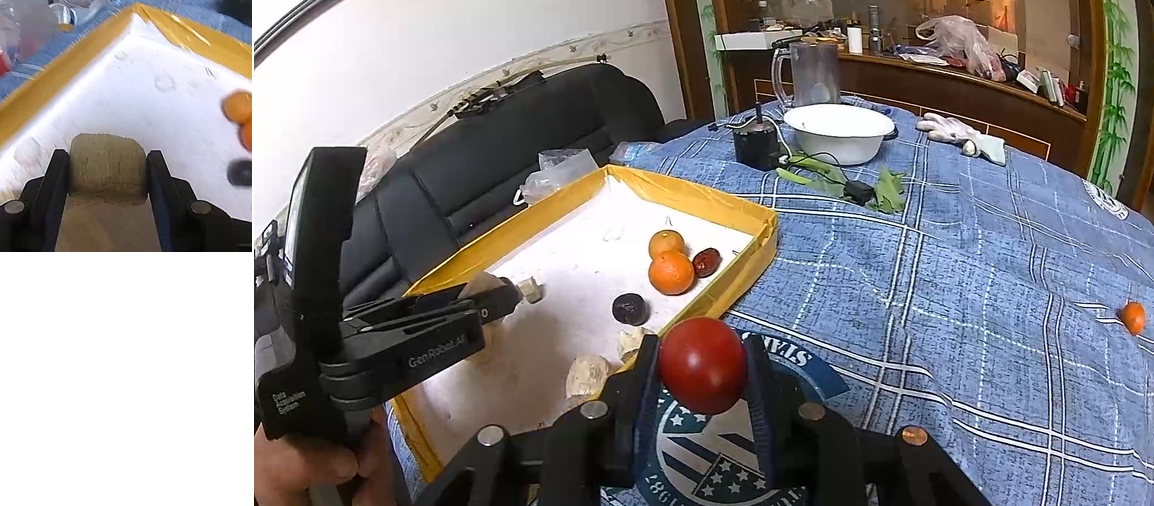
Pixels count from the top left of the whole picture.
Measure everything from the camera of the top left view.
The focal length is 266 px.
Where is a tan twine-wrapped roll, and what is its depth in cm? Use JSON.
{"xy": [107, 167], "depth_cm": 10.6}
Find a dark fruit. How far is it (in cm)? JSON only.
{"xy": [244, 173], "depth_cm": 17.6}
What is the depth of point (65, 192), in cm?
10.2
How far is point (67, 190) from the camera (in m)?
0.106
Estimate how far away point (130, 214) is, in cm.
16.7
